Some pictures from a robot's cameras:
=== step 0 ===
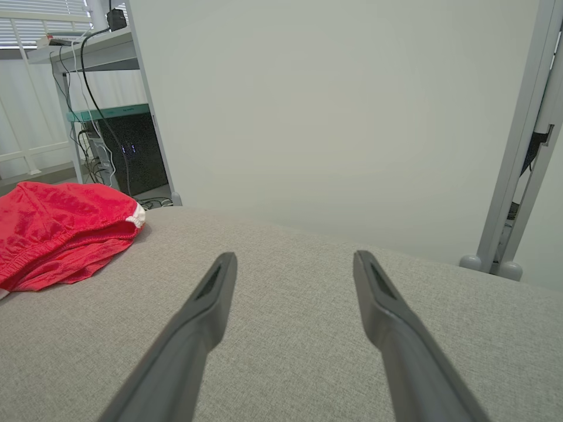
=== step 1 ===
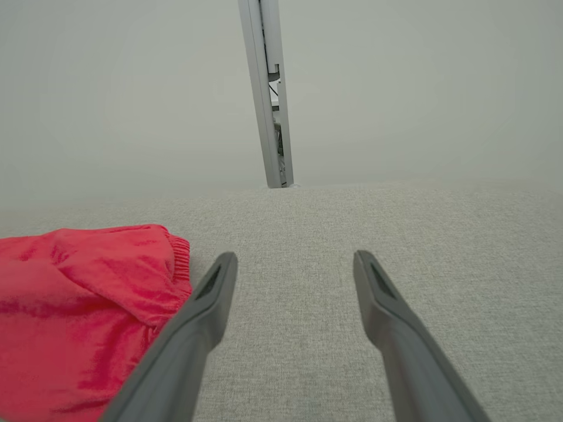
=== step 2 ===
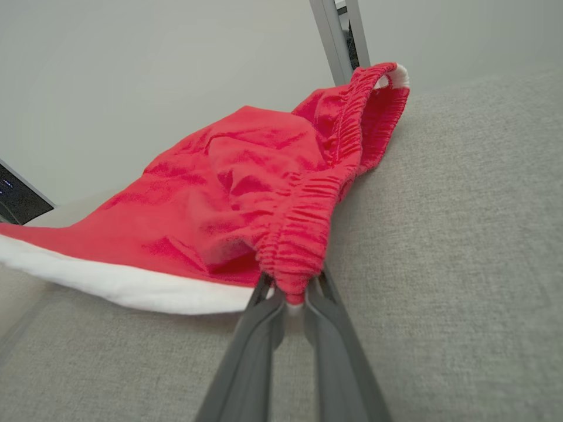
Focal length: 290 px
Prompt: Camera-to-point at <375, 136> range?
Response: about 20.7 cm

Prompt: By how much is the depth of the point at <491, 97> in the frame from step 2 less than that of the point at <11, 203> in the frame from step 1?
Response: 60.3 cm

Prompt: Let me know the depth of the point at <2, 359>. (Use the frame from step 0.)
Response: about 25.6 cm

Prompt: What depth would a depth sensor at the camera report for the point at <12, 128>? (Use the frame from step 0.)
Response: about 181.9 cm

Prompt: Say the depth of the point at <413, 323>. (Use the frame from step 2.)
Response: about 11.0 cm

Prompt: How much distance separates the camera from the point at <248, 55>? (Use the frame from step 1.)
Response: about 60.6 cm

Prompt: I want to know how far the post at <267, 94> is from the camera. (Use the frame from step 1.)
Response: about 64.5 cm

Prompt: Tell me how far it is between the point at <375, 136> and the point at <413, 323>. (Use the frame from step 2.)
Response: about 13.8 cm

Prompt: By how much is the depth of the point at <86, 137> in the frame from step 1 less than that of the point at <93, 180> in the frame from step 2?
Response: 15.2 cm

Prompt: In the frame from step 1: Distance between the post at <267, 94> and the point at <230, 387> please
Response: about 59.8 cm

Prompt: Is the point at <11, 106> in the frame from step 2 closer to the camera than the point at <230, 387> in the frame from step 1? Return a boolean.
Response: false

